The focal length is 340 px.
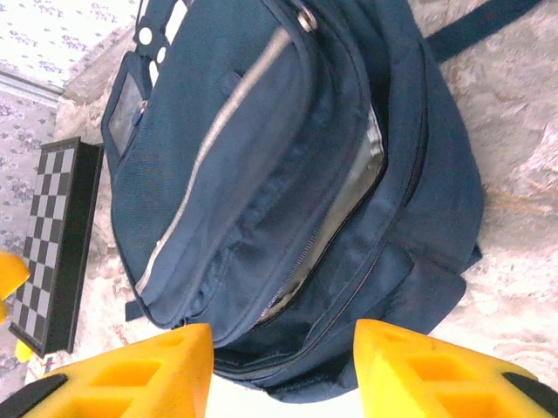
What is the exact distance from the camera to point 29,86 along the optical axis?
0.74 m

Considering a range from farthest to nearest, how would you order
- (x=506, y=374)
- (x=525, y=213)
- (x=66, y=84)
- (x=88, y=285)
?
(x=66, y=84) → (x=88, y=285) → (x=525, y=213) → (x=506, y=374)

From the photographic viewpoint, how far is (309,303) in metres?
0.22

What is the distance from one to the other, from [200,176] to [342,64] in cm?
10.3

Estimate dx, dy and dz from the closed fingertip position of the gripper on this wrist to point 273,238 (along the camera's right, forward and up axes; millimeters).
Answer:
(-5, 99, 19)

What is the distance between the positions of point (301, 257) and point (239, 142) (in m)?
0.07

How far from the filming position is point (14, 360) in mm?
648

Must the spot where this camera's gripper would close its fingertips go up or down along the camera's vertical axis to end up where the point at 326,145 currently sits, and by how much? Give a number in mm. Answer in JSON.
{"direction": "up", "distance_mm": 69}

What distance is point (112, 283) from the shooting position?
505mm

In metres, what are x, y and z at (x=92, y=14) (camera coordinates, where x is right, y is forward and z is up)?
(-0.325, 0.585, 0.339)

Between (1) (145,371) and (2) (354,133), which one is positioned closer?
(1) (145,371)

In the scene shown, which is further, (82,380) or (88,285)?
(88,285)

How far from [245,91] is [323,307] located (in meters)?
0.14

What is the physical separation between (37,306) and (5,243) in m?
0.21

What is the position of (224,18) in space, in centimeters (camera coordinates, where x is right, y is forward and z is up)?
(-3.6, 21.8, 12.3)

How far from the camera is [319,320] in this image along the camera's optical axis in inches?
8.30

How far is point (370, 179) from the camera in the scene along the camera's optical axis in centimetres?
19.8

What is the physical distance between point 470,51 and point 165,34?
268mm

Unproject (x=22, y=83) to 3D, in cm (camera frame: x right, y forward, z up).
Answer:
(-56.2, 73.5, 27.6)

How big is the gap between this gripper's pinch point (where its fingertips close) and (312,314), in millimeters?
133

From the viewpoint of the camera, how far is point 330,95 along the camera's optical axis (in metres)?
0.17

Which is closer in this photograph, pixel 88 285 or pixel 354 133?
pixel 354 133

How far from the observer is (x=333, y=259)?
8.35 inches

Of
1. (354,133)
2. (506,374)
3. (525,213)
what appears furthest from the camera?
(525,213)

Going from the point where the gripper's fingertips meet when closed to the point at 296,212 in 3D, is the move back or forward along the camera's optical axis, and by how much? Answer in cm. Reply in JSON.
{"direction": "forward", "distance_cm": 9.3}

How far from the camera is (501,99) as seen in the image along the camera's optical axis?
0.742ft

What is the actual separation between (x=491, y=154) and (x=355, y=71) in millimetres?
121
